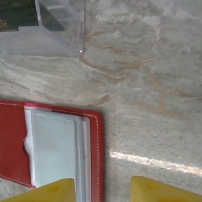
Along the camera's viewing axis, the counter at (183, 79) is fourteen centimetres out.
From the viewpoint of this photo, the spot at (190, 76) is thirteen centimetres away.
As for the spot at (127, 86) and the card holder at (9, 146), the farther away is the card holder at (9, 146).
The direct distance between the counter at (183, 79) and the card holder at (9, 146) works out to twenty-one centimetres.
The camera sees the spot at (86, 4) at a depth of seventeen centimetres.
